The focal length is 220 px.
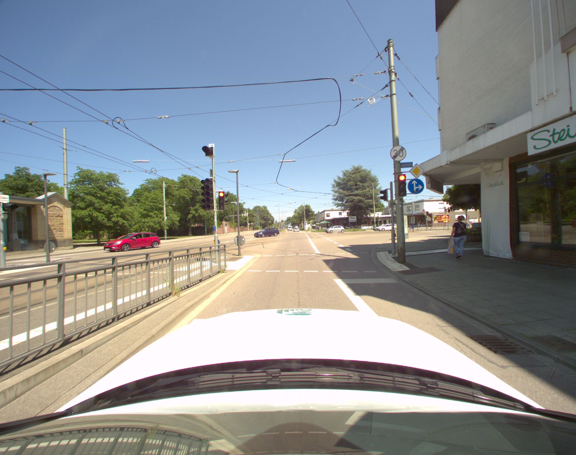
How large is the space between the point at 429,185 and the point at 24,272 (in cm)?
1724

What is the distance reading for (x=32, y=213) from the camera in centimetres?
1917

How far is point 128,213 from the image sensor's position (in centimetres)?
2797

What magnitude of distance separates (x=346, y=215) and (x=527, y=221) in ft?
233

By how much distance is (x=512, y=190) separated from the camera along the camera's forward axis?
22.5ft

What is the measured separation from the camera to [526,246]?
6.45m

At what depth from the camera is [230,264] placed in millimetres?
9239

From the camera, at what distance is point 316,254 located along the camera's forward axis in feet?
38.3

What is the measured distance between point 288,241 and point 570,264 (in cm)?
1936

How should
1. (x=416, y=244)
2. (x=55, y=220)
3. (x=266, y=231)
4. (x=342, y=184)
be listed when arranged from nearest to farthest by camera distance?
(x=416, y=244)
(x=55, y=220)
(x=266, y=231)
(x=342, y=184)

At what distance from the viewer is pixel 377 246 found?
559 inches

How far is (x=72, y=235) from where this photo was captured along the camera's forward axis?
22094 mm

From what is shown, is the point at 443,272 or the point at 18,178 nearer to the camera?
the point at 443,272

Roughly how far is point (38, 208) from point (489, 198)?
31.1 m

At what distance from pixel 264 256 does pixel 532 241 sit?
392 inches

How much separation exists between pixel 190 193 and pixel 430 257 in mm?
48067

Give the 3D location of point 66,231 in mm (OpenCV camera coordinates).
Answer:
(-21596, 389, 21567)

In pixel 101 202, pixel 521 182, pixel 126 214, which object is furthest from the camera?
pixel 126 214

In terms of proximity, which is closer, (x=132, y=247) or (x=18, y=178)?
(x=132, y=247)

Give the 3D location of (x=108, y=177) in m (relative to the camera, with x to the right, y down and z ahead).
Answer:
(-22.61, -6.20, 27.80)

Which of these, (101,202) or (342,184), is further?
(342,184)

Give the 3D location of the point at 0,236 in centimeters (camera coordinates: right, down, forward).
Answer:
(-2215, 66, 1711)

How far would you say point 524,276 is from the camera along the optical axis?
201 inches
